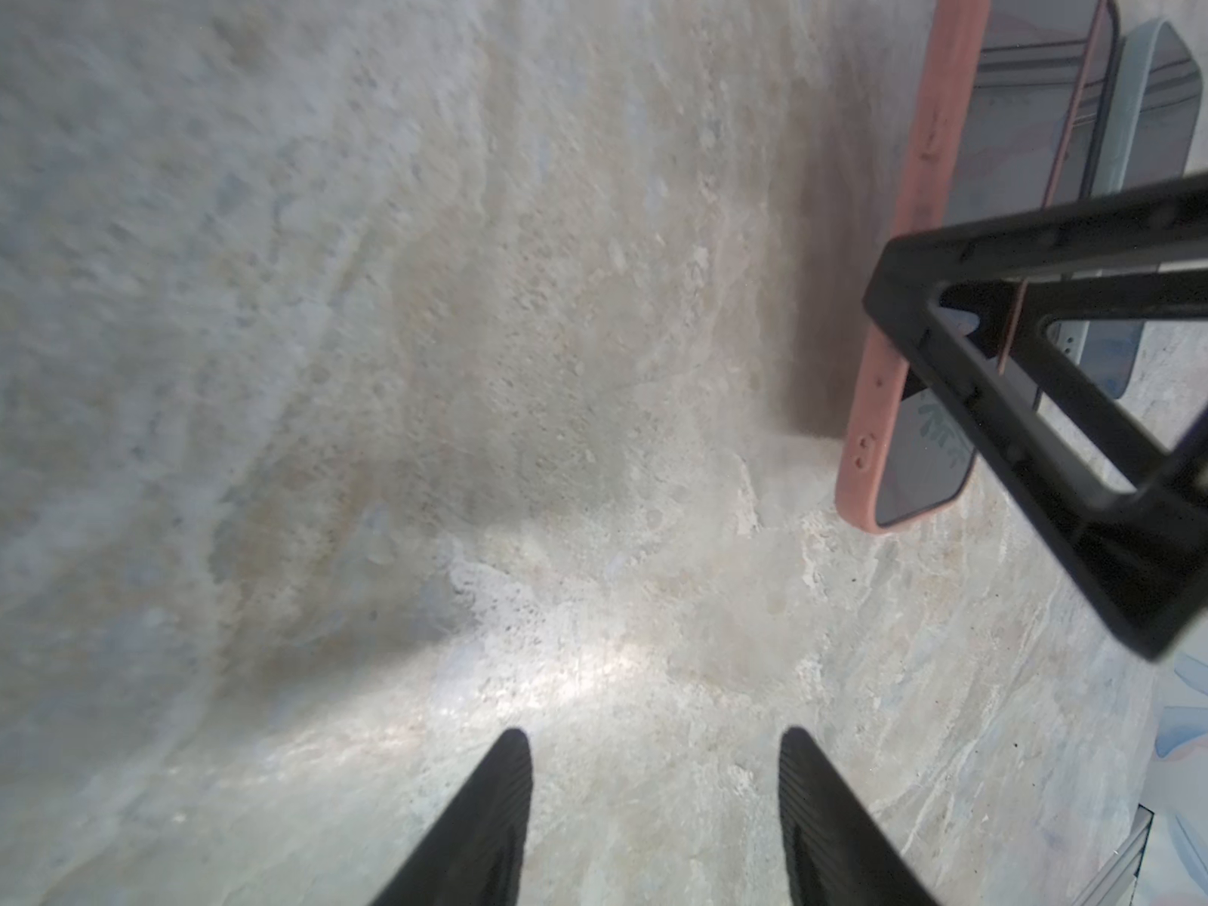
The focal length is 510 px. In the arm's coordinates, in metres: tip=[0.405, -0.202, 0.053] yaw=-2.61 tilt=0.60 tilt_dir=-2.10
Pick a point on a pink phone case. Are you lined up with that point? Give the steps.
Pink phone case: pixel (966, 35)
Spot straight below the gripper: (566, 652)
Gap right in the image ≈ 0.070 m
Gap up in the image ≈ 0.127 m
Image right, in the arm's axes = (cos(yaw), sin(yaw)) = (cos(-2.61), sin(-2.61)) = (-0.862, -0.507)
Image up, in the arm's axes = (-sin(yaw), cos(yaw)) = (0.507, -0.862)
Move = gap right × image right + gap up × image up = 0.070 × (-0.862, -0.507) + 0.127 × (0.507, -0.862) = (0.004, -0.145) m
New position = tip + move = (0.405, -0.202) + (0.004, -0.145) = (0.409, -0.347) m
Length of the move = √(0.004² + (-0.145)²) = 0.145 m
Lined up (within 0.02 m)? 0.145 ≥ 0.02, so no
